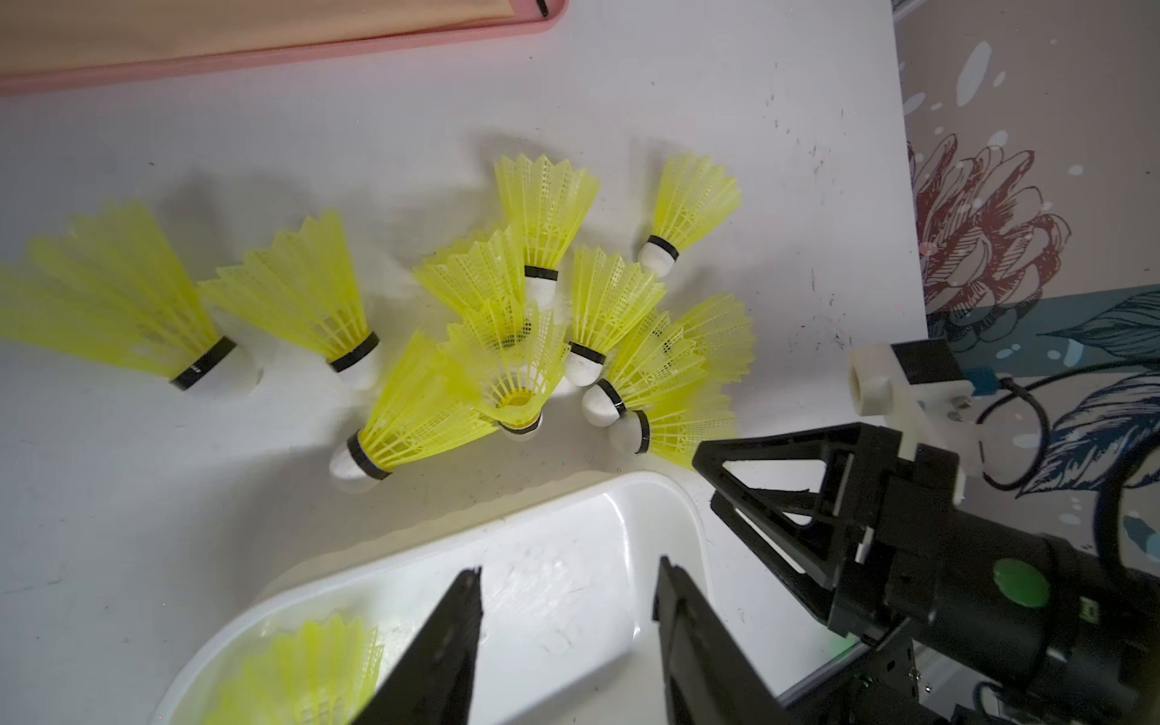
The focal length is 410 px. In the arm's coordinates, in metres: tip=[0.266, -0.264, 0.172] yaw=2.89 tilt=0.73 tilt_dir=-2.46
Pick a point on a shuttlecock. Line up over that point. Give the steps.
Shuttlecock: pixel (698, 197)
Where the gripper would land: (445, 474)
Offset right in the image ≈ 0.155 m
Offset up in the image ≈ 0.168 m
Image right, in the arm's axes = (cos(yaw), sin(yaw)) = (cos(2.89), sin(2.89)) = (-0.969, 0.249)
Image up, in the arm's axes = (-sin(yaw), cos(yaw)) = (-0.249, -0.969)
Move = offset right × image right + offset up × image up = 0.155 × (-0.969, 0.249) + 0.168 × (-0.249, -0.969) = (-0.192, -0.124) m
Goal = tip + move = (0.266, -0.264) + (-0.192, -0.124) = (0.074, -0.388) m
Length of the move = √((-0.192)² + (-0.124)²) = 0.229 m
Already lined up (within 0.02 m)? 0.229 ≥ 0.02, so no
